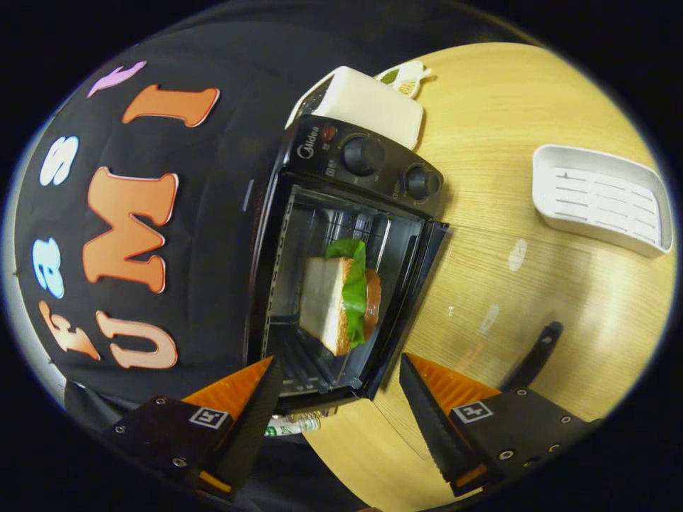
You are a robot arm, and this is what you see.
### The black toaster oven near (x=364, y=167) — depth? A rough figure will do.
15 cm

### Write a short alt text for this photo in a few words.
Sandwich inside an open toaster oven

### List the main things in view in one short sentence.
A black toaster oven, a sandwich, a white slotted tray, colourful letters and two gripper fingers are in view.

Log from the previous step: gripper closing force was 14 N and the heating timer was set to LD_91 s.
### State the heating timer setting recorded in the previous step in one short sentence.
The heating timer was set to LD_91 s.

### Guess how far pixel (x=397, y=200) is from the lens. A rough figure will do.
19 cm

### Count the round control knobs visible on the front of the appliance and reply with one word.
Two

